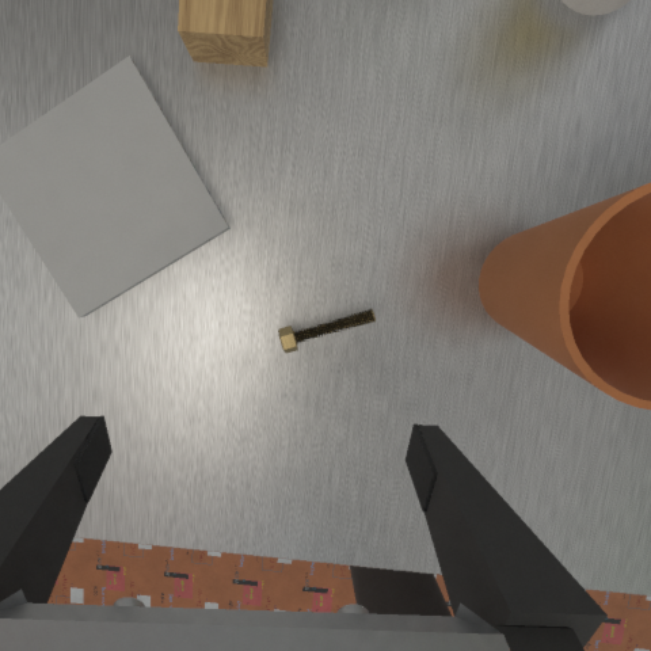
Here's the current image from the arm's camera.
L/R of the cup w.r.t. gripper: Right.
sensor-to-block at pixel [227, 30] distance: 189 mm.
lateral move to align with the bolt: 29 mm to the right.
